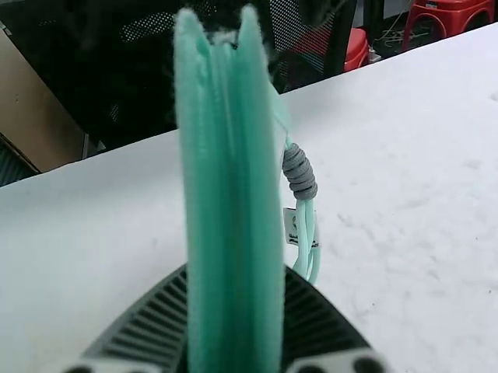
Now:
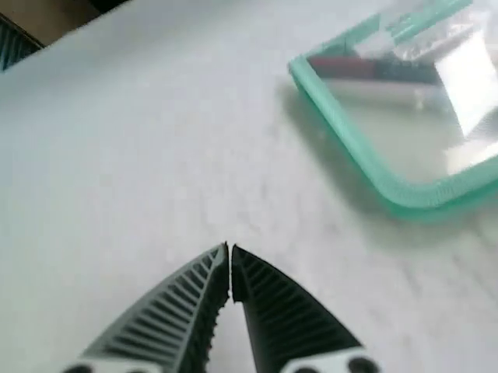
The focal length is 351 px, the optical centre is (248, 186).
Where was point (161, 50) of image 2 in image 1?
[147, 192]
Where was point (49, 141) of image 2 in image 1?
[33, 259]
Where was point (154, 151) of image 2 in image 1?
[131, 278]
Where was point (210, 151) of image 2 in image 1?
hidden
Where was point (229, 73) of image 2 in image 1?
hidden
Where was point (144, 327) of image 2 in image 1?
on the gripper
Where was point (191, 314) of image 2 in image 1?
on the gripper
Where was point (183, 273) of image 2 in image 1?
on the gripper
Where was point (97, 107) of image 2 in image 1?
[84, 234]
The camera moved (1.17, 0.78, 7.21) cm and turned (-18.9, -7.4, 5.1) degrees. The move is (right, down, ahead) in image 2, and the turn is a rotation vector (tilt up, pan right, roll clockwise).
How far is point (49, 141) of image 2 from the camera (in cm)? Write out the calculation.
Match in image 1: (33, 259)
Lens distortion: small
Without the rotation = (33, 259) rotated by (18.9, 7.4, -5.1) degrees = (96, 156)
Disparity in x = 96 - 49 = 47 px
Pixels from centre = 96 - 248 = -152 px
Depth = (focal length * move right - pixels from centre * move ahead) / disparity = (351 * 1.17 - (-152) * 7.21) / 47 = (410.67 - (-1095.92)) / 47 = 1506.59 / 47 = 32.1 cm
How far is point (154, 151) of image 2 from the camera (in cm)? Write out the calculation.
Match in image 1: (131, 278)
Lens distortion: small
Without the rotation = (131, 278) rotated by (18.9, 7.4, -5.1) degrees = (186, 167)
Disparity in x = 186 - 154 = 32 px
Pixels from centre = 186 - 248 = -62 px
Depth = (focal length * move right - pixels from centre * move ahead) / disparity = (351 * 1.17 - (-62) * 7.21) / 32 = (410.67 - (-447.02)) / 32 = 857.69 / 32 = 26.8 cm
